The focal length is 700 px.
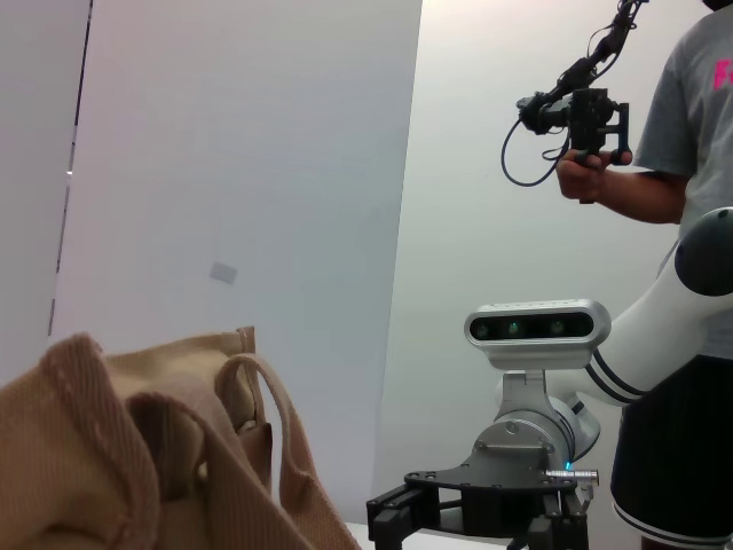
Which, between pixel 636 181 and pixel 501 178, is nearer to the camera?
pixel 636 181

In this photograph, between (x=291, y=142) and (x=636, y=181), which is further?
(x=636, y=181)

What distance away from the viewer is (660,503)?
96.6 cm

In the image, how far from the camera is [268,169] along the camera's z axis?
2.847 ft

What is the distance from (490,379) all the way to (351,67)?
42.37 inches

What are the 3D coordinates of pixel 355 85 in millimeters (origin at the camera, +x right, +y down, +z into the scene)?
(-4, -237, 860)

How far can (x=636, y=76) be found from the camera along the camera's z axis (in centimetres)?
166.4

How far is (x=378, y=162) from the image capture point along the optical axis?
857 mm

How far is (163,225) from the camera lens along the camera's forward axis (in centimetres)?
88.1

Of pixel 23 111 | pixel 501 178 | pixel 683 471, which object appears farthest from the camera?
pixel 501 178

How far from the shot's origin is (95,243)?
889 millimetres

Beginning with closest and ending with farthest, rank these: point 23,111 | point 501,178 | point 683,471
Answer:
1. point 23,111
2. point 683,471
3. point 501,178

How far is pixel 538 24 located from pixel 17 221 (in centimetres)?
139.8

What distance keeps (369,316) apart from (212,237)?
220mm

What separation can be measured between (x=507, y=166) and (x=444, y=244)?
0.25 meters

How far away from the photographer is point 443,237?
5.799 ft

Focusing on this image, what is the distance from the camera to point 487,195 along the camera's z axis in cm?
176.1

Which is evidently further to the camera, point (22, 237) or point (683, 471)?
point (683, 471)

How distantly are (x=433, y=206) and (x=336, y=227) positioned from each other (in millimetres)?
946

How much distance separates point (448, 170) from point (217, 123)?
0.99 meters

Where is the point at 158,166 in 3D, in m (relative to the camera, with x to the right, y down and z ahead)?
(-0.252, -0.140, 0.883)

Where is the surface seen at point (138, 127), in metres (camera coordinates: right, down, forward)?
(-0.279, -0.190, 0.887)

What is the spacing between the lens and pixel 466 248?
1.76 meters
